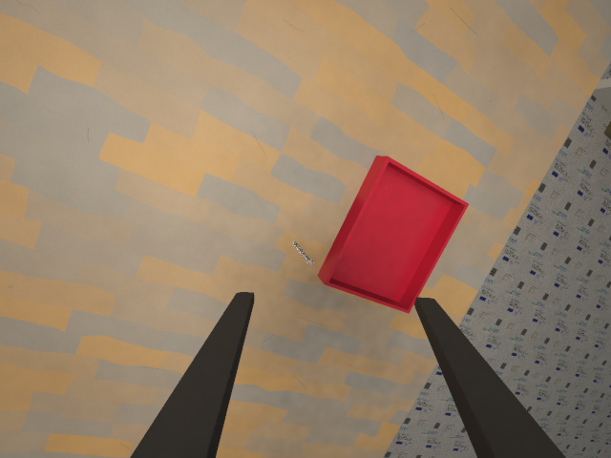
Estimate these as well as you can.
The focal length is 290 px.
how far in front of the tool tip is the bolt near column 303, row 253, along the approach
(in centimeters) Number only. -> 9.5
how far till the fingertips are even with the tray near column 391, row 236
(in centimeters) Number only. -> 11.8
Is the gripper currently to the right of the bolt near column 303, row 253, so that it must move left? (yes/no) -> Yes
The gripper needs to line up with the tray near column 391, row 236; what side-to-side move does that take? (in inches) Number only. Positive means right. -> 2.2
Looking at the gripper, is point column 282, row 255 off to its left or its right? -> left
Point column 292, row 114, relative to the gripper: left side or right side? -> left
